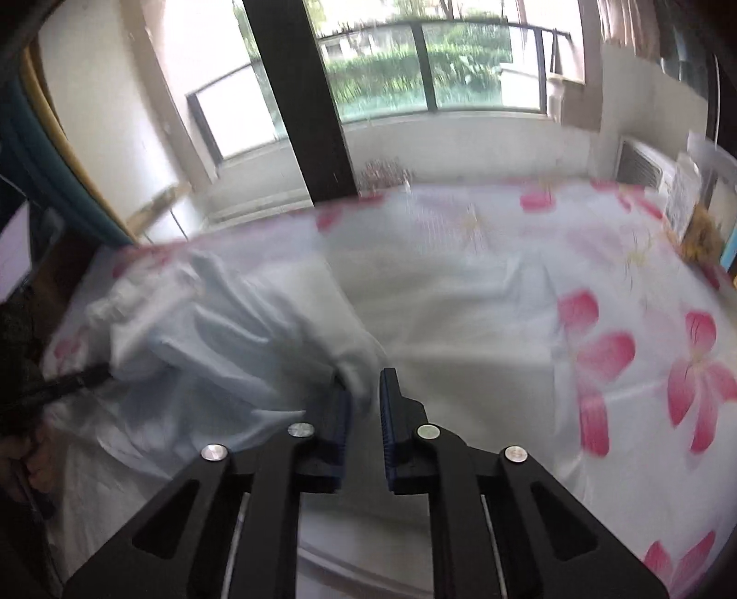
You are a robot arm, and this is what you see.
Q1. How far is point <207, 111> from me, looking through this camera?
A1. Roughly 1.35 m

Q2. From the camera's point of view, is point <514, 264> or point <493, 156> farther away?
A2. Point <493, 156>

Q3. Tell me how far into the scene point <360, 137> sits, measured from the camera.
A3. Roughly 1.41 m

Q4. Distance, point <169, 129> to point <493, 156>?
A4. Roughly 2.06 m

